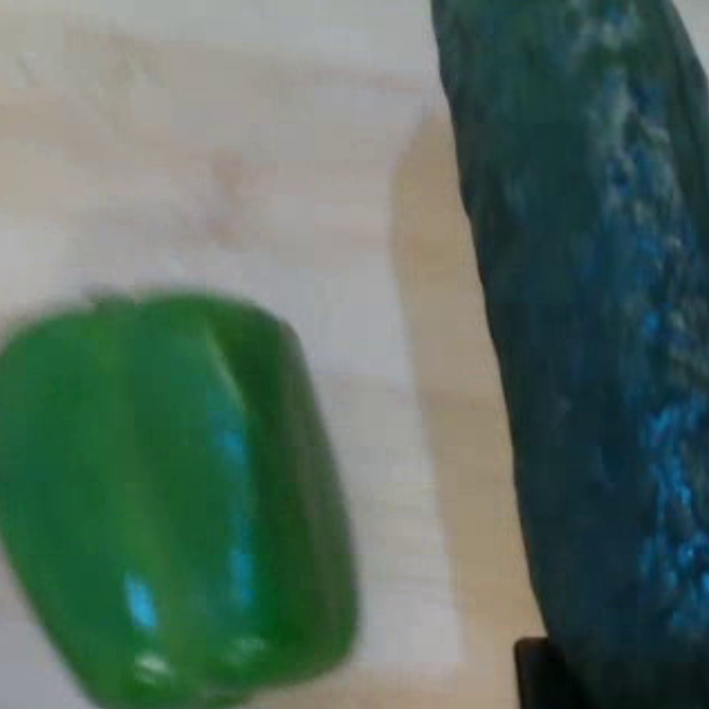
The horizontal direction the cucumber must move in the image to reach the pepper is left.
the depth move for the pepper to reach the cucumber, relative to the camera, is closer
